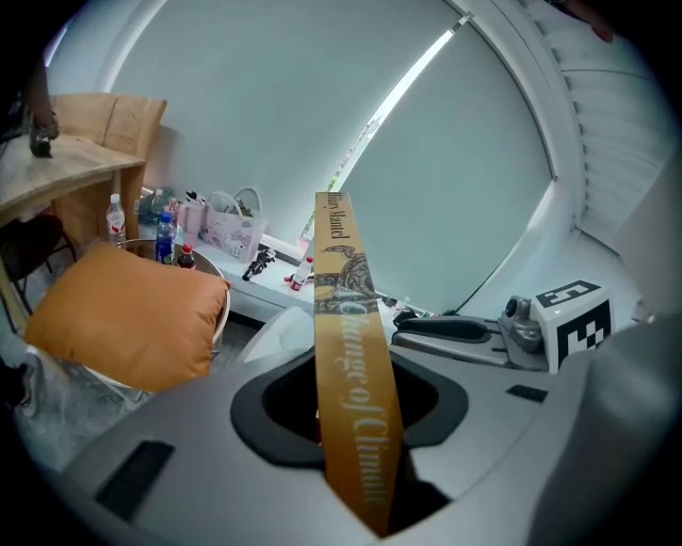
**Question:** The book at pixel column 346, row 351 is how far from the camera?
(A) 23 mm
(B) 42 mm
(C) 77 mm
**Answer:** C

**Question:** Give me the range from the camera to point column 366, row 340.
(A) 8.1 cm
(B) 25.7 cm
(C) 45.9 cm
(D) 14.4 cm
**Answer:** A

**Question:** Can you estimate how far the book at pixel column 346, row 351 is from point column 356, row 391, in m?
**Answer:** 0.020 m

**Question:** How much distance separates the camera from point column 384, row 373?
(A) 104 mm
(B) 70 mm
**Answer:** B

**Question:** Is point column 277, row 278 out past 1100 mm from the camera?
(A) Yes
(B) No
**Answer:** B

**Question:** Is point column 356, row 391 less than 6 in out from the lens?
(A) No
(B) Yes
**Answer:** B

